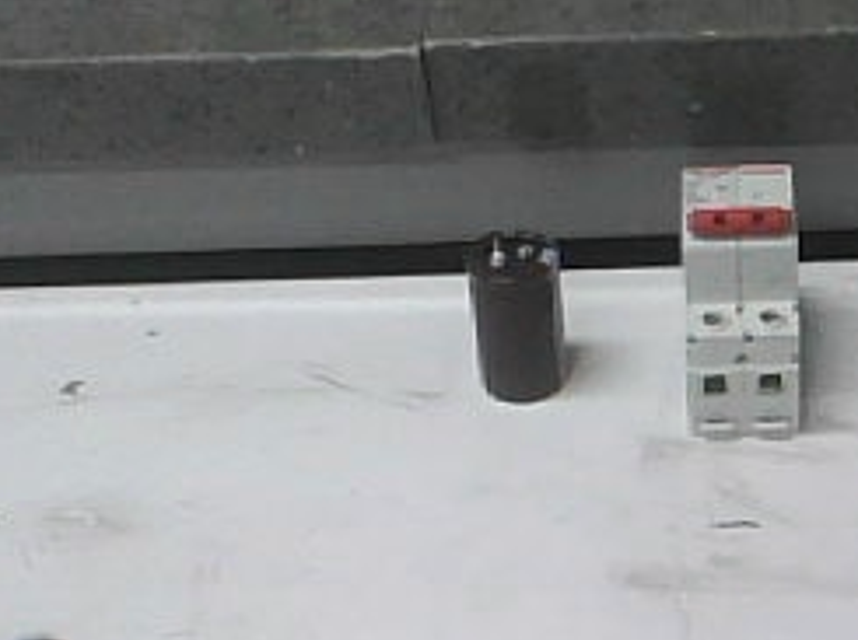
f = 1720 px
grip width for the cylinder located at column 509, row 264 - 2.8cm.
